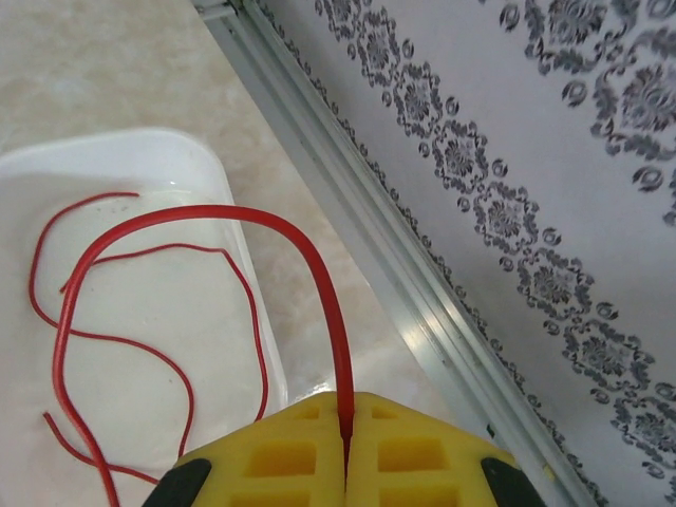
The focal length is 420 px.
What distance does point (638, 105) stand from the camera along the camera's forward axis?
19.9 centimetres

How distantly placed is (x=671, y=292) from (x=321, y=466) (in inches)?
9.73

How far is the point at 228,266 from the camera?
1.085 ft

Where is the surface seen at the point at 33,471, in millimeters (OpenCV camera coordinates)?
(-196, 137, 264)

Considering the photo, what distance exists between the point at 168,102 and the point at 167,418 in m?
0.273

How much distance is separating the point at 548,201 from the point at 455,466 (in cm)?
24.9

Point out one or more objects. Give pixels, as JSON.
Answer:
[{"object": "red cable", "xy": [211, 214]}]

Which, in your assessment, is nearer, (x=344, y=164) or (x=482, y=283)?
(x=482, y=283)

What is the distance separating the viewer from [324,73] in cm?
44.0

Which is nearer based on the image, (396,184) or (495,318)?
(495,318)

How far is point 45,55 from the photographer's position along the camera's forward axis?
37.3 cm

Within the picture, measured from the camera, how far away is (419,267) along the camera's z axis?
0.403 metres

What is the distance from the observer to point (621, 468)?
1.047 feet

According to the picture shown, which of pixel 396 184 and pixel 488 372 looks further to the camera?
pixel 396 184

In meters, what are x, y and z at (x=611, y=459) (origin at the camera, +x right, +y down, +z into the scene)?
(0.215, 0.159, 0.324)

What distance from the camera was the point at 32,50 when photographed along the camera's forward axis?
0.372m

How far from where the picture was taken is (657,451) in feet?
0.927

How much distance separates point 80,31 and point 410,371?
0.433 meters
